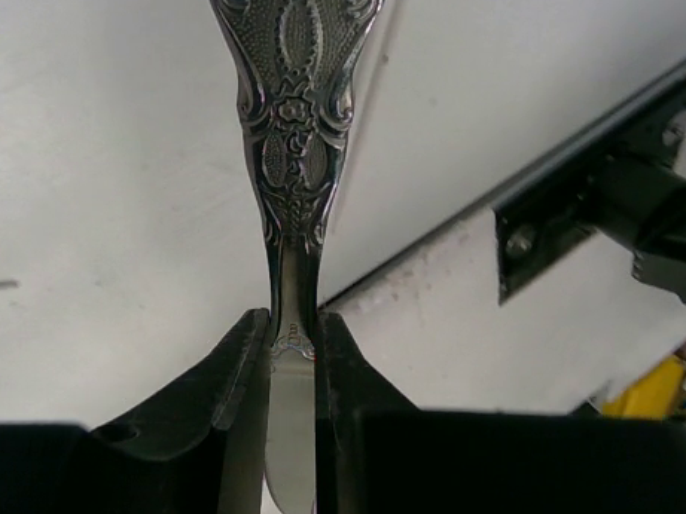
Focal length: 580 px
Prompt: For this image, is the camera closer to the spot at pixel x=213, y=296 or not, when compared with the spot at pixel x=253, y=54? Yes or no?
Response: no

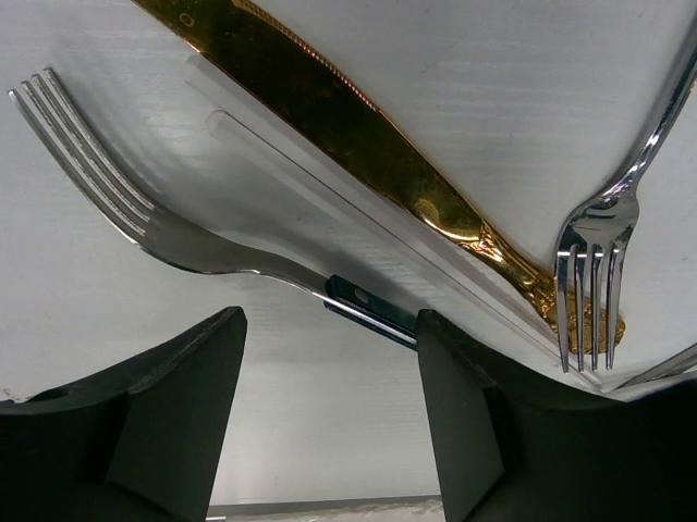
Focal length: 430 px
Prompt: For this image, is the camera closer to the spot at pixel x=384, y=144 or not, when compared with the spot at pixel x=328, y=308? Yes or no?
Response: yes

